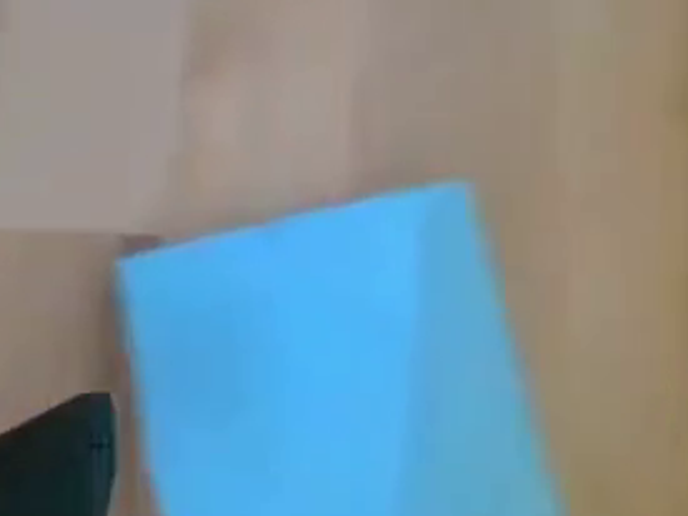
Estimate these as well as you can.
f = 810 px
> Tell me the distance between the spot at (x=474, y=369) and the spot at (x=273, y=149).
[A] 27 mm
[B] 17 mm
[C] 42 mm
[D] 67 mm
[D] 67 mm
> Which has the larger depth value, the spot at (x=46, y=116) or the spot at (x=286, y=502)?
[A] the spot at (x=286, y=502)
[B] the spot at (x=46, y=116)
[B] the spot at (x=46, y=116)
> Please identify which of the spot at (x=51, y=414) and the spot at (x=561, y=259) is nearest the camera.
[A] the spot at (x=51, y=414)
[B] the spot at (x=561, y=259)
[A] the spot at (x=51, y=414)
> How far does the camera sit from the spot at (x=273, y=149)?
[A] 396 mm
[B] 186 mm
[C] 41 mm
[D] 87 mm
[B] 186 mm
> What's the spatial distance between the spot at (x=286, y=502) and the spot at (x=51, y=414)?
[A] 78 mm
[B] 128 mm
[A] 78 mm
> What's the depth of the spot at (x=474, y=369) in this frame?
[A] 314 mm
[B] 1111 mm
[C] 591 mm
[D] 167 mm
[D] 167 mm
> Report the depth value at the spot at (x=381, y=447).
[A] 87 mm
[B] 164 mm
[B] 164 mm
